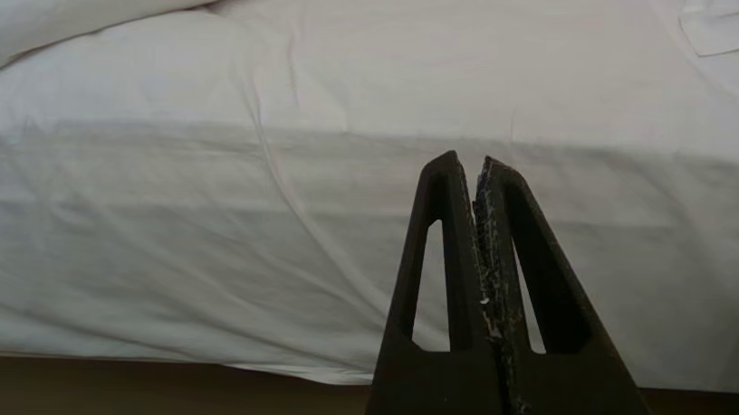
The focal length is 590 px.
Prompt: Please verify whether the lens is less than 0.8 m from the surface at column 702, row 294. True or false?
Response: true

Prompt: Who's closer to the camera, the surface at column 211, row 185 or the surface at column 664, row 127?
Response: surface at column 664, row 127

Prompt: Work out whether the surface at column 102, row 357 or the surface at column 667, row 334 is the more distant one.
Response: surface at column 102, row 357

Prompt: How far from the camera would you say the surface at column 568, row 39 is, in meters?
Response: 0.439

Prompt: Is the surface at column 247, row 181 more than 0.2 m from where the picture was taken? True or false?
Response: true

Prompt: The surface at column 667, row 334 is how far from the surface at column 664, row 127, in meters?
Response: 0.162

